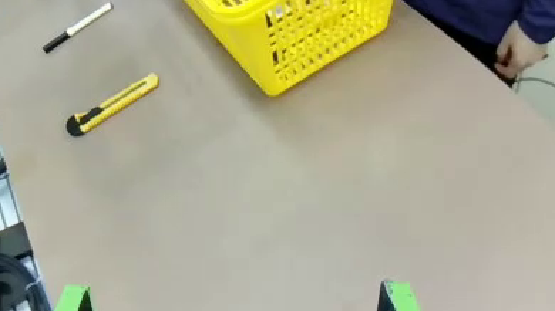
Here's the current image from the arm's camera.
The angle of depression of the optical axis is 58°.
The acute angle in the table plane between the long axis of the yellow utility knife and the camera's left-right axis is 28°.
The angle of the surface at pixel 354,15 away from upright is 9°.
